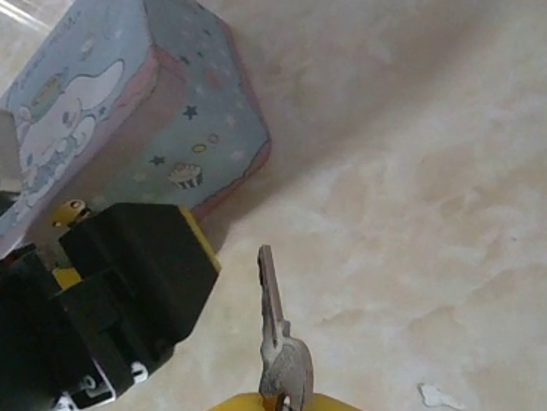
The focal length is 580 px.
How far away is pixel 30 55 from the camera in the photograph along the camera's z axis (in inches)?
23.23

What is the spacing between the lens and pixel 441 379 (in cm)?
19.5

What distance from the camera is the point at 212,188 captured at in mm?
290

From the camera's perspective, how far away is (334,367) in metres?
0.225

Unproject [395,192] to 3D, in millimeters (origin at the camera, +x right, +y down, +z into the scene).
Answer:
(49, -5, 232)

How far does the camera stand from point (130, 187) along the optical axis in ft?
0.881

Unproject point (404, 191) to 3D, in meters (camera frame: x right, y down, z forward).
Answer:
(0.052, -0.006, 0.230)

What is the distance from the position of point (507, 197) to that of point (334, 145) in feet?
0.281

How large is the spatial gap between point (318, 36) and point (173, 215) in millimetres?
121

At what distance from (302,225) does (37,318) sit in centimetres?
11.6

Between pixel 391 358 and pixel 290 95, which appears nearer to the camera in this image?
pixel 391 358

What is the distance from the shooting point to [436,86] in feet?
0.769

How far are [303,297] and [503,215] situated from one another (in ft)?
0.293

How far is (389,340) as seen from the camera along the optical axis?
21.3cm

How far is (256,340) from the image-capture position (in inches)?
10.08

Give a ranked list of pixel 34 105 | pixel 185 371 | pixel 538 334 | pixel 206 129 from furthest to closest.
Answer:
pixel 34 105 → pixel 185 371 → pixel 206 129 → pixel 538 334

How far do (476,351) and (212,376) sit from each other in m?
0.127

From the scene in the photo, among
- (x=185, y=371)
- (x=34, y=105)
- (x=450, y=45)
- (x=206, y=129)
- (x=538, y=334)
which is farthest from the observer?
(x=34, y=105)

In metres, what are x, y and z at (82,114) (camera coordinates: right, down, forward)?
(-0.090, -0.043, 0.270)

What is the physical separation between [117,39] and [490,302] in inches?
7.84

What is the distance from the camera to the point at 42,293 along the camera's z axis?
0.665ft

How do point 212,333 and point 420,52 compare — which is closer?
point 420,52

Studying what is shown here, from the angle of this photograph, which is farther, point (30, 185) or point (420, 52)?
point (30, 185)
